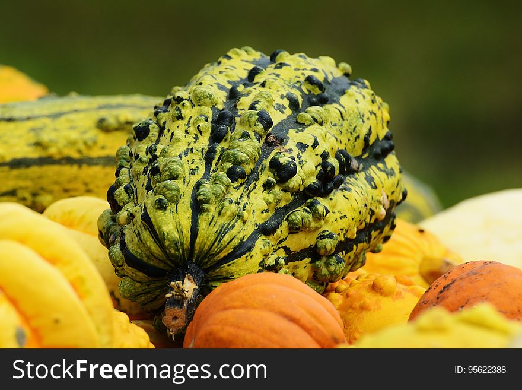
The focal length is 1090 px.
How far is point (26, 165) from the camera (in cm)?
57.6
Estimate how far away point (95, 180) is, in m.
0.587
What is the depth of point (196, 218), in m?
0.436
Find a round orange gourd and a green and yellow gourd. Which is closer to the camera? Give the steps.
Round orange gourd: at (265, 316), depth: about 39.4 cm
Green and yellow gourd: at (250, 182), depth: about 45.2 cm
Compare the depths: 39.4 < 45.2
Closer: round orange gourd
